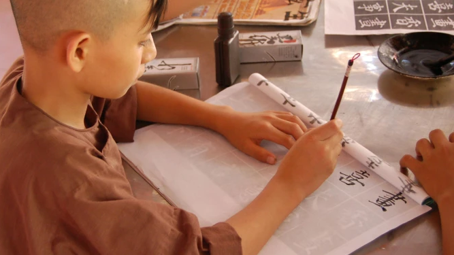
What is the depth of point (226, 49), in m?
0.921
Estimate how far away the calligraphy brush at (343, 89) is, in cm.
77.0
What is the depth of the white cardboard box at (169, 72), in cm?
95.7
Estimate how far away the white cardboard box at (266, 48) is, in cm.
98.1
